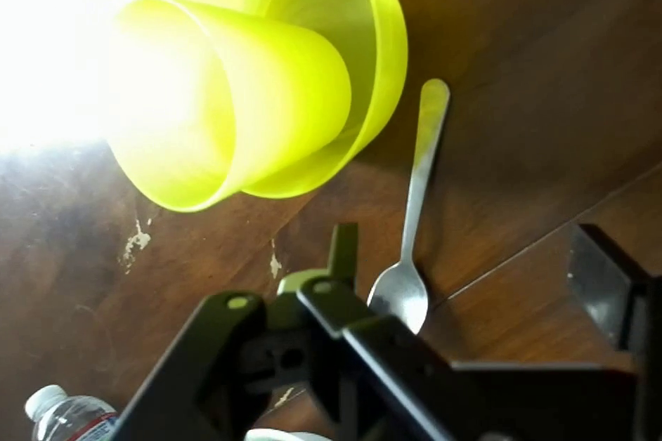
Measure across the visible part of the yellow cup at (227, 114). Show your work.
Physical span ≈ 9.2 cm
Opposite edges: (111, 90), (335, 138)
Span in pixels = sqrt((335 - 111)^2 + (138 - 90)^2) = 229 px
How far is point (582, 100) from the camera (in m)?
0.195
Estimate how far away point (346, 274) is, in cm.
13.1
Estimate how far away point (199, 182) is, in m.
0.213
